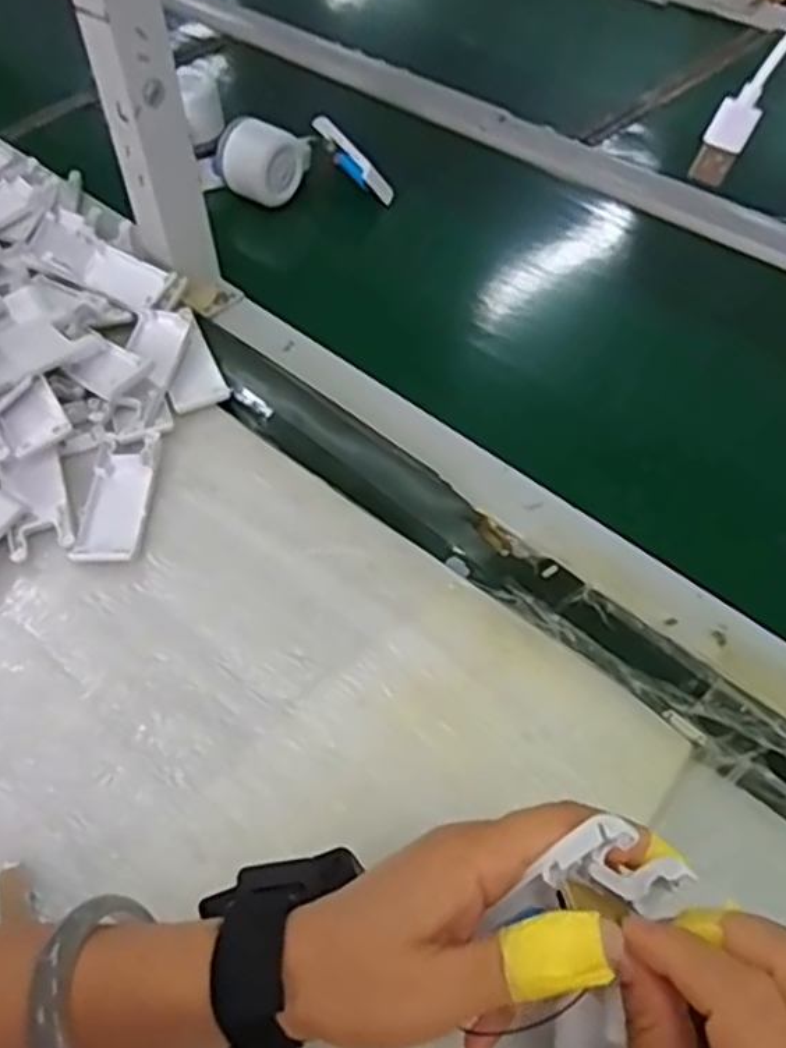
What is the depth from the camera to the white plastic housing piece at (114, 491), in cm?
53.2
